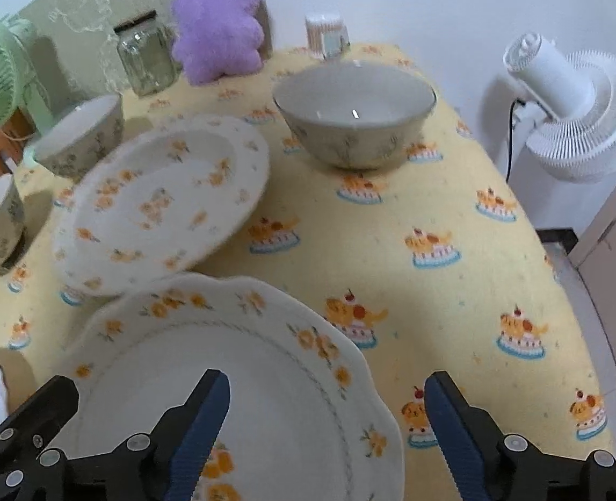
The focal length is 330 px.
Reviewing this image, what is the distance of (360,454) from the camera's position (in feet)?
0.42

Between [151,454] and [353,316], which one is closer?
[151,454]

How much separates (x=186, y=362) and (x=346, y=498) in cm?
11.5

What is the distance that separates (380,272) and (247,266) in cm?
9.1

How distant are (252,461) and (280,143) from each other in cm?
27.4

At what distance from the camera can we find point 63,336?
21.0cm

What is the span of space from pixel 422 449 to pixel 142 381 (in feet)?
0.54

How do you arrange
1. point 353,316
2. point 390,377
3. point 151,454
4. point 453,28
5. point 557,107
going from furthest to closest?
point 453,28
point 557,107
point 353,316
point 390,377
point 151,454

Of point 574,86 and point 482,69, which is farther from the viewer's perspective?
point 482,69

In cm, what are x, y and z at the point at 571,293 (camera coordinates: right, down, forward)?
(96.1, 12.7, 92.2)

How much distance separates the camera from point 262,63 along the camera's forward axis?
1.440ft

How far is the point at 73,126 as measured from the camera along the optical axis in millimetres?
328

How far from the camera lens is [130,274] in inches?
7.74

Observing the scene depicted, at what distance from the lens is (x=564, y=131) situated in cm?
41.5

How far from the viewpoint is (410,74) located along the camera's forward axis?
0.25 meters

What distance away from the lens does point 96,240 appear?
24.6 cm

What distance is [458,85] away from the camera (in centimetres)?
57.5

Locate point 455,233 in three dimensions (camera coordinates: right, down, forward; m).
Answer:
(0.110, -0.015, 0.231)

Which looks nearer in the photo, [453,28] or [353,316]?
[353,316]

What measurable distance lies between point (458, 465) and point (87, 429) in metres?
0.20

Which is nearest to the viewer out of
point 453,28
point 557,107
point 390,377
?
point 390,377

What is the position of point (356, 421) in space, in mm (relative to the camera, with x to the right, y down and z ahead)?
(22, 78, 137)

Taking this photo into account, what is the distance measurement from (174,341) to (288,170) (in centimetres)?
17.4
